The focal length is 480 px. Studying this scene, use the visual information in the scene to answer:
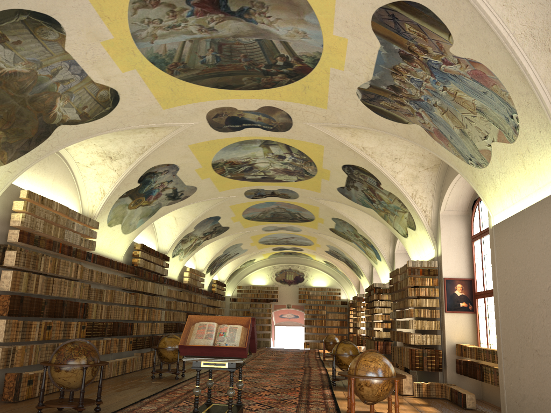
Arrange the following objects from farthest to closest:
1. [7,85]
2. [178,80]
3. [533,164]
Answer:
[178,80] > [7,85] > [533,164]

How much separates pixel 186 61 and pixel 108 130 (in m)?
3.23

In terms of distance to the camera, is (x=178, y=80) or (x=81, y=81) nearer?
(x=81, y=81)

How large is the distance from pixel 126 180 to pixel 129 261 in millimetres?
5336

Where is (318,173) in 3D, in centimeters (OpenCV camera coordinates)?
(157, -153, 1735)

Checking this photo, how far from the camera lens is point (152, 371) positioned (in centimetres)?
1548

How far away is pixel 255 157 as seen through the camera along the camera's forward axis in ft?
54.6

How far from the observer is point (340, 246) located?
29292 mm

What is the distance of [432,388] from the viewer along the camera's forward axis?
13.0 m

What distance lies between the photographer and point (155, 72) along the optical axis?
10.7 m

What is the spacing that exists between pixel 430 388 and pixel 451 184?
18.5 feet

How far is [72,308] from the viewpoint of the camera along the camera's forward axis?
13481 millimetres

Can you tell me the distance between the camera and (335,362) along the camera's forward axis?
606 inches

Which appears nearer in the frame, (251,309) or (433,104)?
(433,104)

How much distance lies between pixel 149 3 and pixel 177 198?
35.6ft

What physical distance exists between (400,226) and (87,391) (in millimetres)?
11215

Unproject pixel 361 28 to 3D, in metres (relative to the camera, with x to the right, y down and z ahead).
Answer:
(1.53, -3.34, 8.47)

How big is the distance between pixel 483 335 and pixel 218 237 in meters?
17.0

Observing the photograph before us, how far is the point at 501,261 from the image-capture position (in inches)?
373

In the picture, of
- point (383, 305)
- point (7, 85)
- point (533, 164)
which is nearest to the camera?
point (533, 164)

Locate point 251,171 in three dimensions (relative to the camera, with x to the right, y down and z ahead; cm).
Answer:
(-91, -170, 1809)

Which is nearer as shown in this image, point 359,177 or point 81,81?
point 81,81

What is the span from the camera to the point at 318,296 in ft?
127
